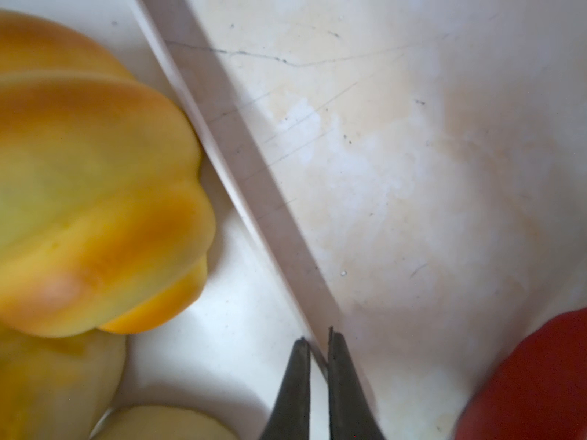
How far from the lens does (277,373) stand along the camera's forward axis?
11.0cm

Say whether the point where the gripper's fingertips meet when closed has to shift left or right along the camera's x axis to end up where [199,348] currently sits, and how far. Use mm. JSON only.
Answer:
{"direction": "left", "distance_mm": 49}

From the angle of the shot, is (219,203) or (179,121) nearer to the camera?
(179,121)

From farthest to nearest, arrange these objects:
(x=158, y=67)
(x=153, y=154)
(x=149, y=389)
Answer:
(x=149, y=389) → (x=158, y=67) → (x=153, y=154)

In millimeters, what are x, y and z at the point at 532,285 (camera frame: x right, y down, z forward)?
(106, 27, 99)

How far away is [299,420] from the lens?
0.06 m

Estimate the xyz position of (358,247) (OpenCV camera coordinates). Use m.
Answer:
(0.027, 0.010, 0.098)

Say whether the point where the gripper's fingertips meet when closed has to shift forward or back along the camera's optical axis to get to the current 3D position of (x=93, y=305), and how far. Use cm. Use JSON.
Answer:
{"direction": "back", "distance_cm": 3.3}

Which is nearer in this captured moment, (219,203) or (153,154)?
(153,154)

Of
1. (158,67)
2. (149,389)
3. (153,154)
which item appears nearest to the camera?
(153,154)

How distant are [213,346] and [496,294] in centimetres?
12.4

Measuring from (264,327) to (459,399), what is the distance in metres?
0.10

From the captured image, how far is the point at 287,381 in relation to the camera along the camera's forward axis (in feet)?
0.25

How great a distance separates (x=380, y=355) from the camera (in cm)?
10.7

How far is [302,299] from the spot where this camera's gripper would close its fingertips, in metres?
0.02

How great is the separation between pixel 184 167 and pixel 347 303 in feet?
0.25

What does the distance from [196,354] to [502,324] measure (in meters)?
0.14

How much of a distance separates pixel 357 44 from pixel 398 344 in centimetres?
11.4

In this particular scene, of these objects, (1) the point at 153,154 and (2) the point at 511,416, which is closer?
(1) the point at 153,154

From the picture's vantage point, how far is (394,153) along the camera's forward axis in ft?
0.30

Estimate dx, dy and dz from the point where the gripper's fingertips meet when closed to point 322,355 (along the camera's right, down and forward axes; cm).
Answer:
(0.3, 0.4, 0.8)

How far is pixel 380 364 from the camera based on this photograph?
10.8 cm

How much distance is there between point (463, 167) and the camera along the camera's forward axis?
0.09 m

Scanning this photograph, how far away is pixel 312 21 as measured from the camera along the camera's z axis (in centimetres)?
8.4

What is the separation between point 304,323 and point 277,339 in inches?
0.60

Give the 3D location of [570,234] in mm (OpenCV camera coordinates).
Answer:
(118, 6, 94)

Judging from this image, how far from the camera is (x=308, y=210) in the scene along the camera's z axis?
96 mm
